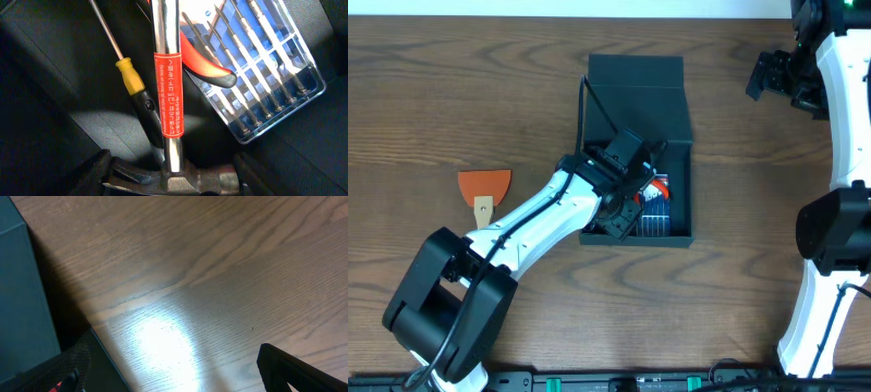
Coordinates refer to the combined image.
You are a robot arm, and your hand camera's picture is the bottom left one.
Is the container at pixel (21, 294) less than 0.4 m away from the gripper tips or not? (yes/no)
Yes.
